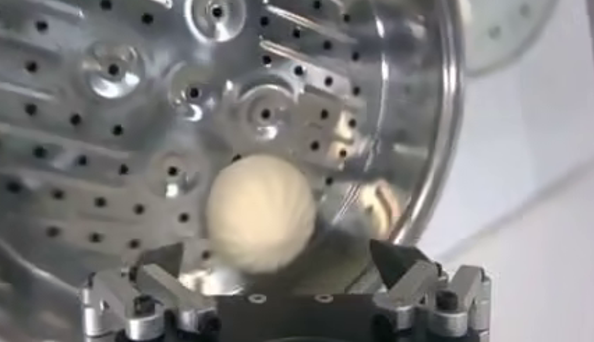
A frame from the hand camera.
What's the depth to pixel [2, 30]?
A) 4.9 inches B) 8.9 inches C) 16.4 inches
B
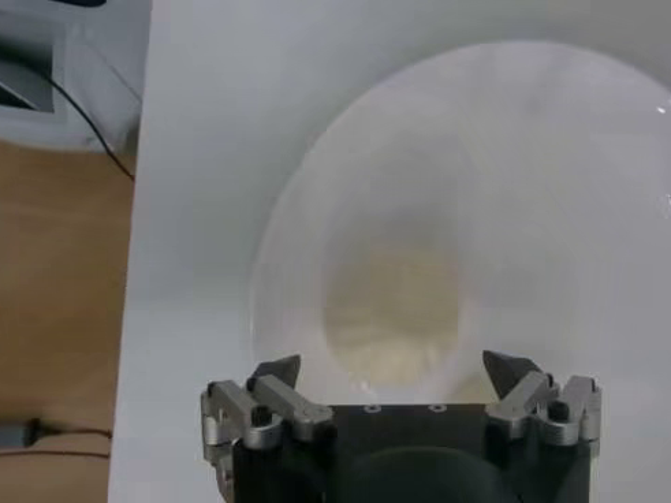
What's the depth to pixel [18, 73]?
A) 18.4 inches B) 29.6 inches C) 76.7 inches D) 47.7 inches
B
